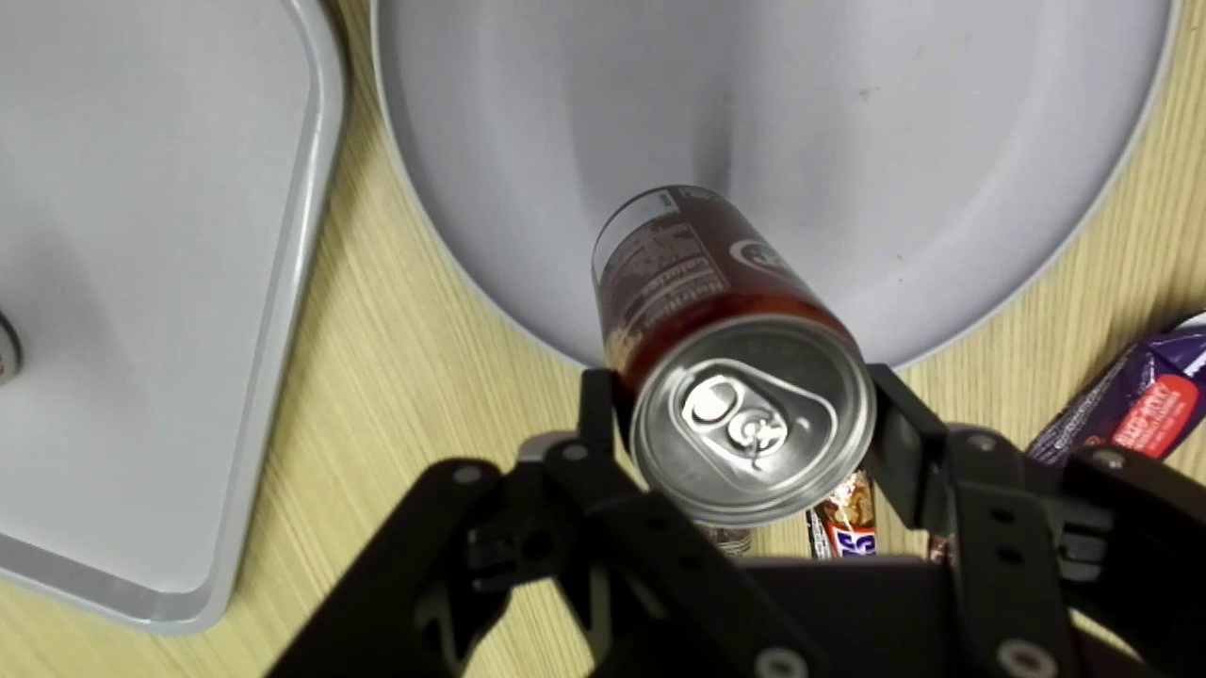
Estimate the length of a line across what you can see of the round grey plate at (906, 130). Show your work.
Actual span: about 25.5 cm
Edges: (413, 182), (1109, 182)
Apparent span = 1109 - 413 = 696 px
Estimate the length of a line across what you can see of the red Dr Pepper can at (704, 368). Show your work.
Actual span: about 5.2 cm
Edges: (626, 440), (801, 281)
Apparent span = sqrt((801 - 626)^2 + (440 - 281)^2) = 236 px
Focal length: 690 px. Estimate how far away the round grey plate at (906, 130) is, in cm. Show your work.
Depth = focal length * actual span / apparent span = 690 * 25.5 / 696 = 25.3 cm
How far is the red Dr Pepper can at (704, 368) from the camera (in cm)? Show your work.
Depth = focal length * actual span / apparent span = 690 * 5.2 / 236 = 15.2 cm
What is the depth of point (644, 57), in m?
0.250
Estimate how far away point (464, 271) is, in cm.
28.2
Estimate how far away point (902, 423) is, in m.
0.137
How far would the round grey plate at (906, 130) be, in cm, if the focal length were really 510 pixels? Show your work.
Depth = focal length * actual span / apparent span = 510 * 25.5 / 696 = 18.7 cm
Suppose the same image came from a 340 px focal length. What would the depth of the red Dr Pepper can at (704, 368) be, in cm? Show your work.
Depth = focal length * actual span / apparent span = 340 * 5.2 / 236 = 7.5 cm
